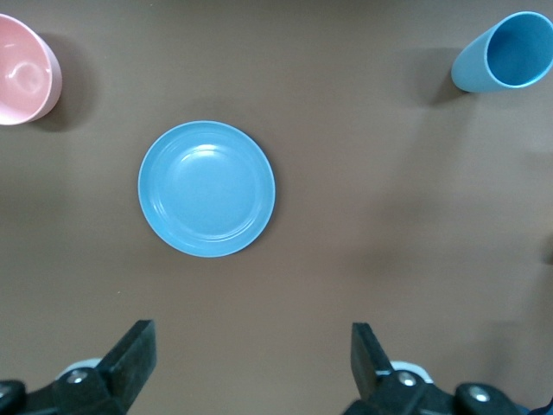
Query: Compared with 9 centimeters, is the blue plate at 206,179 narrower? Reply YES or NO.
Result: NO
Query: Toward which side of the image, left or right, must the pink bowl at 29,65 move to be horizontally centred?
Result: right
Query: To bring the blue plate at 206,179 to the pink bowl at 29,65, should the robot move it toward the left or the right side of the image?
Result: left
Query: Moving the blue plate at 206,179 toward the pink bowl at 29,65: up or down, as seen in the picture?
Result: up
